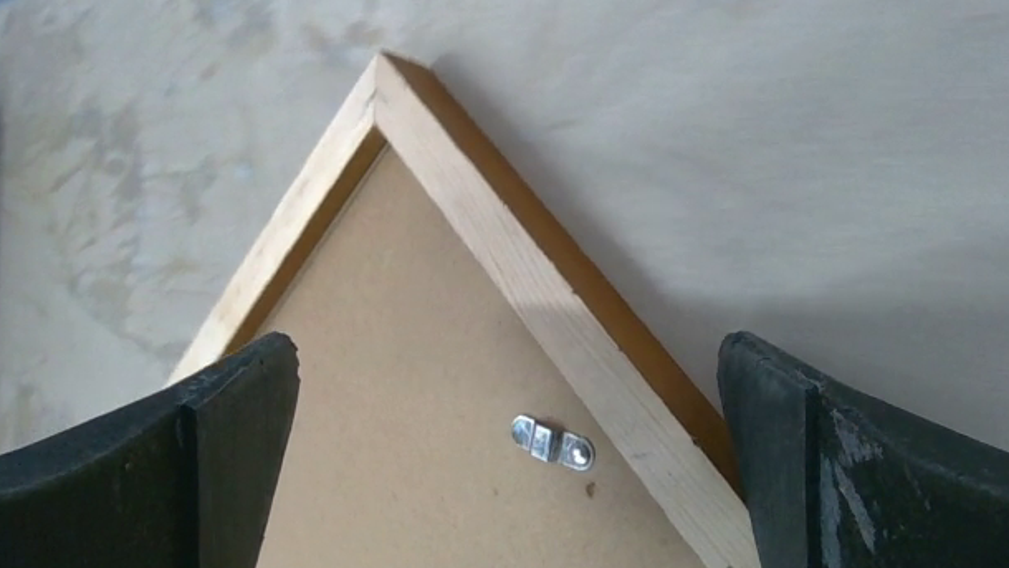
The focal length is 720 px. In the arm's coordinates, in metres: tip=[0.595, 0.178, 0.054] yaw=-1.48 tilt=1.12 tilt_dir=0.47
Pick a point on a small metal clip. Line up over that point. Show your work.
Small metal clip: pixel (551, 444)
Where the gripper would land: (561, 346)
Gap right in the picture ~ -0.009 m
Gap up in the picture ~ -0.024 m
Picture right, in the arm's axes = (cos(yaw), sin(yaw)) = (cos(-1.48), sin(-1.48)) = (0.091, -0.996)
Picture up, in the arm's axes = (-sin(yaw), cos(yaw)) = (0.996, 0.091)
Move = gap right * picture right + gap up * picture up = -0.009 * (0.091, -0.996) + (-0.024) * (0.996, 0.091) = (-0.025, 0.007) m
Goal = tip + move = (0.595, 0.178) + (-0.025, 0.007) = (0.570, 0.185) m
Distance to move = sqrt((-0.025)**2 + 0.007**2) = 0.026 m
Lined up before the move (within 0.02 m)? 0.026 >= 0.02, so no
